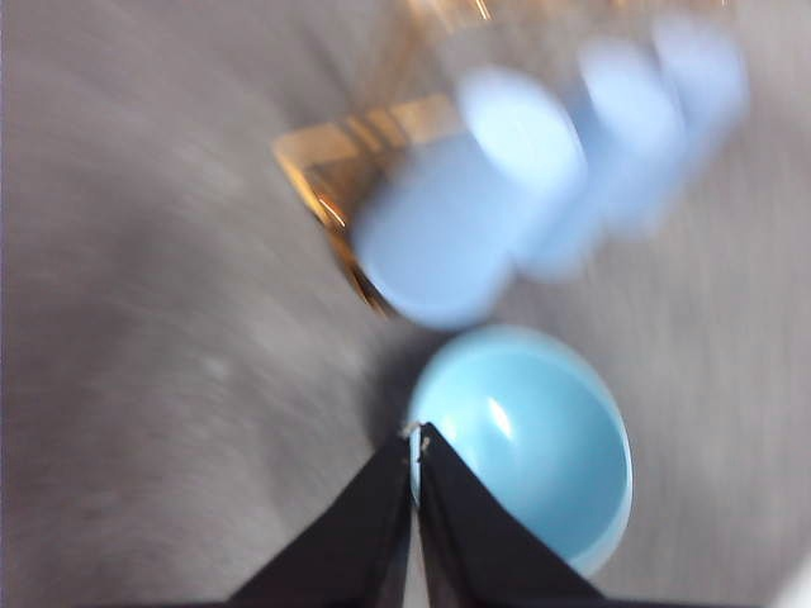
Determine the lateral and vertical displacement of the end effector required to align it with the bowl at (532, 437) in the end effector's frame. Go 0.068 m to the right and 0.120 m down.
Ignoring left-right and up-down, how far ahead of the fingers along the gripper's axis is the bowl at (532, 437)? It's 0.183 m.
